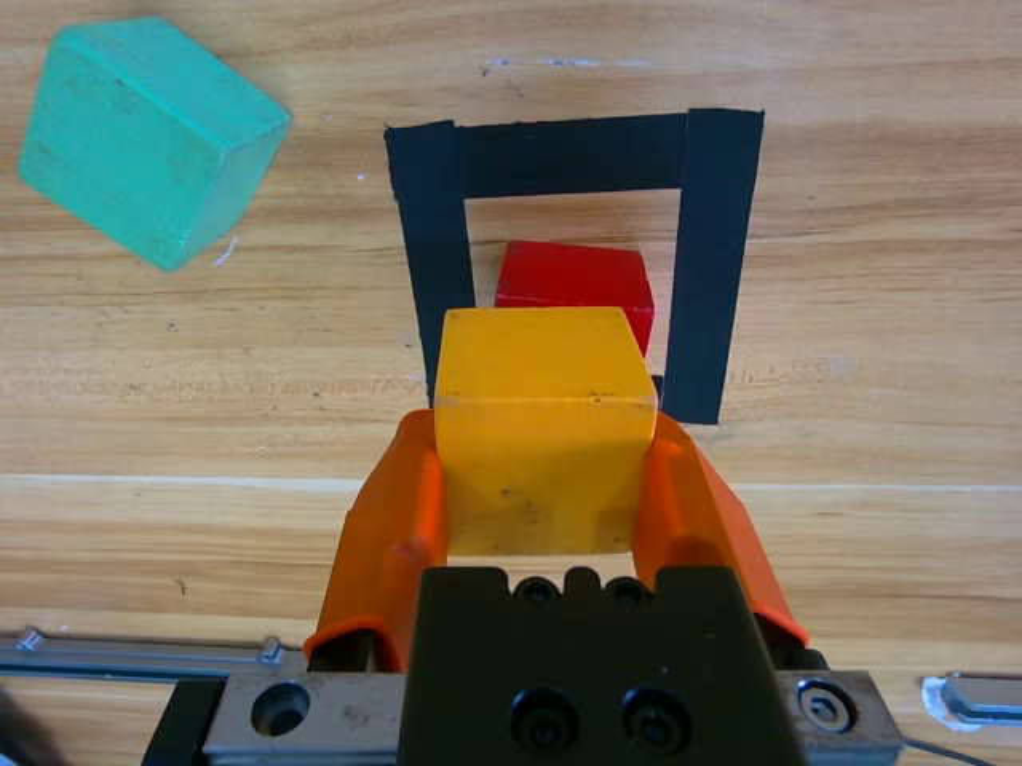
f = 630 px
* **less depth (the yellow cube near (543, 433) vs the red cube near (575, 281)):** yellow cube
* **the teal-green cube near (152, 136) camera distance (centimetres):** 14.0
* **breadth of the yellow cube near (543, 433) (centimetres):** 4.2
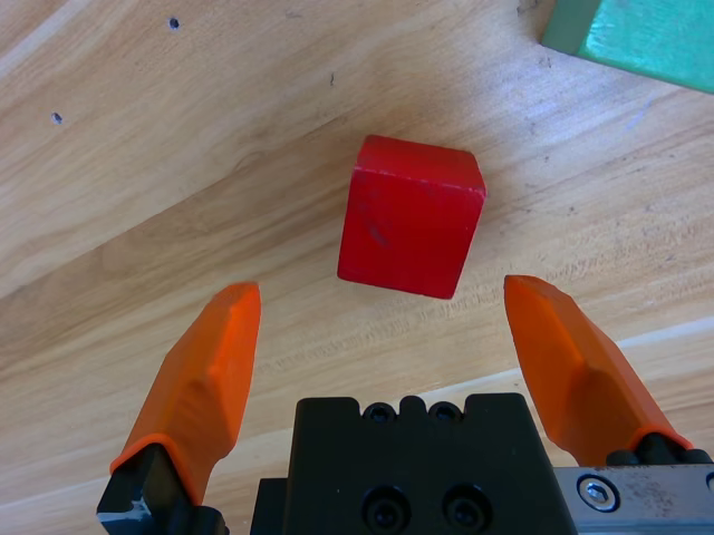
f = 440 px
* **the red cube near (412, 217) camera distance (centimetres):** 13.3
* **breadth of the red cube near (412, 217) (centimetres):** 3.9
